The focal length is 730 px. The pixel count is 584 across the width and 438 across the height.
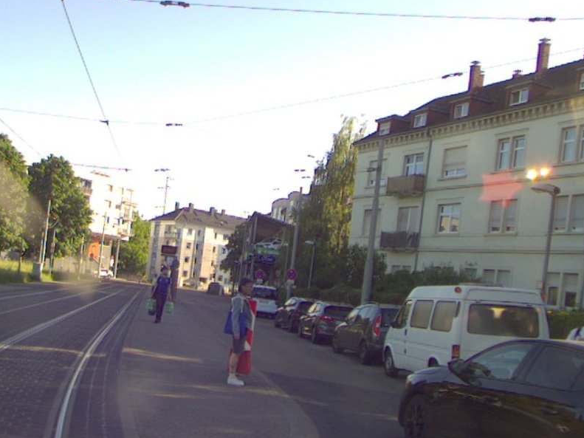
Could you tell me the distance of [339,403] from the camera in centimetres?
1179

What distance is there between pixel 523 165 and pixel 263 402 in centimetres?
3666

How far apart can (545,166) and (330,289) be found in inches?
513

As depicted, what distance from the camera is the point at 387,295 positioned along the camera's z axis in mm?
30540

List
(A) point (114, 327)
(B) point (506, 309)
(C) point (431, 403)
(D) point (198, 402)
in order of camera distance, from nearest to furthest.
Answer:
(C) point (431, 403), (D) point (198, 402), (B) point (506, 309), (A) point (114, 327)

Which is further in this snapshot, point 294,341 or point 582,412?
point 294,341

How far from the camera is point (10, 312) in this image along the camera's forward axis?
20.6 metres

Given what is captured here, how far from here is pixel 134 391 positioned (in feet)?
30.2

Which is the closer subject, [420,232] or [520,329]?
[520,329]

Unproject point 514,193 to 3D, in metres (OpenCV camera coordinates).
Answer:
(12.26, -1.28, 44.23)

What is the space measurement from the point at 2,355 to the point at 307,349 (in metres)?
13.7

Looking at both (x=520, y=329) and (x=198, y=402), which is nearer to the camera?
(x=198, y=402)

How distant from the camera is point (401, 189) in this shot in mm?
51480

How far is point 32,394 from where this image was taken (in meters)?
8.09

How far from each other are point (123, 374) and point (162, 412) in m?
2.77

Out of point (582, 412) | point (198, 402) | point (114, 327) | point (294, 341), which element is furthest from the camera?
point (294, 341)

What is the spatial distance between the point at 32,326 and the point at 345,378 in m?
7.63

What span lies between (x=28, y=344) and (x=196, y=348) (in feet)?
13.8

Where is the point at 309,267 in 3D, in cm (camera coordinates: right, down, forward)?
(112, 334, 5179)

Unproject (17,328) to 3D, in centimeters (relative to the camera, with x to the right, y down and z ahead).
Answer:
(-631, 240, 1593)

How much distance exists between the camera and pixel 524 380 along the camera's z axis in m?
7.13

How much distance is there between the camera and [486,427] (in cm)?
746

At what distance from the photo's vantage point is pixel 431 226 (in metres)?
49.7
